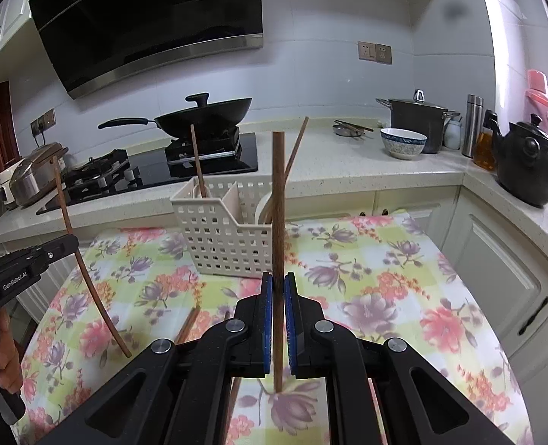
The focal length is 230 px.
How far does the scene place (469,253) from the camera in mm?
502

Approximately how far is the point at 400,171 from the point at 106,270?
68.7cm

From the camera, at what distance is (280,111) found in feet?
3.051

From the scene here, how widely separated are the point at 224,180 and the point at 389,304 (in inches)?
12.47

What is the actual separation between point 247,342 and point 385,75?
3.881 ft

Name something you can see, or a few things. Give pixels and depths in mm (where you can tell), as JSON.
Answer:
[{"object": "dark pot", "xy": [418, 120], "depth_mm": 547}, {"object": "blue-patterned bowl", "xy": [403, 143], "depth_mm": 497}, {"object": "black wok", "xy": [205, 118], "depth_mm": 553}, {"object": "white spoon", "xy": [264, 208], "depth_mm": 338}, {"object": "black kettle", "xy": [526, 161]}, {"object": "chopstick", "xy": [197, 161], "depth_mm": 362}]

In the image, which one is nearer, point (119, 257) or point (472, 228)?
point (119, 257)

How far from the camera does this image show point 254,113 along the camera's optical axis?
3.040 ft

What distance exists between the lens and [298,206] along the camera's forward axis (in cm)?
50.3

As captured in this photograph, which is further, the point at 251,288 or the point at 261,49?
the point at 261,49

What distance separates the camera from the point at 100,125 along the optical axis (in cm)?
55.4

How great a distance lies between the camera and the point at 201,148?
621 mm

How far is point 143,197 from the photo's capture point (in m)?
0.465

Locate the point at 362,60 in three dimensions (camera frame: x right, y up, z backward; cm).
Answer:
(39.4, 72.1, -81.1)

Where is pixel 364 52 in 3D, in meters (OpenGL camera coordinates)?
(0.401, 0.760, -0.786)

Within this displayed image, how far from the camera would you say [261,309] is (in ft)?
0.285

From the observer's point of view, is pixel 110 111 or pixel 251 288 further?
pixel 110 111

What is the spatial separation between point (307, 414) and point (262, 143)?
73.5 cm
